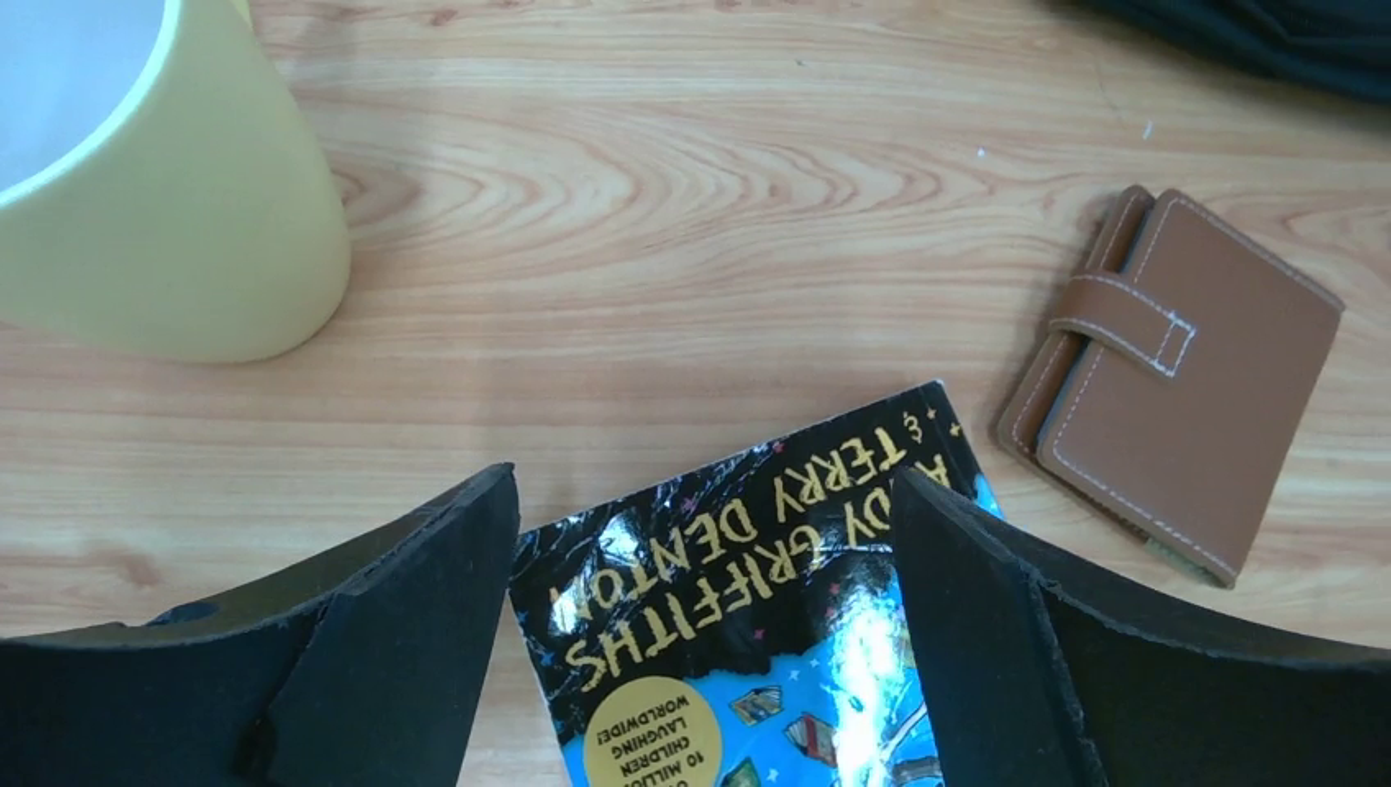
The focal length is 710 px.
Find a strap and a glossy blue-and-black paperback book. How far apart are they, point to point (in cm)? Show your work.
Strap: at (1127, 318), depth ≈ 20.6 cm
Glossy blue-and-black paperback book: at (738, 630), depth ≈ 17.5 cm
Gap in the image plane ≈ 14.1 cm
Depth gap = 20.6 - 17.5 = 3.1 cm
Total distance = √(gap in the image plane² + depth gap²) = √(14.1² + 3.1²) = 14.4 cm
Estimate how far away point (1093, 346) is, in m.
0.20
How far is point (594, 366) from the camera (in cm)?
21.1
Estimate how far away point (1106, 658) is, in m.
0.07
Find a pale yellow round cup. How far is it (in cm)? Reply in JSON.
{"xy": [166, 215], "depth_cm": 12.8}
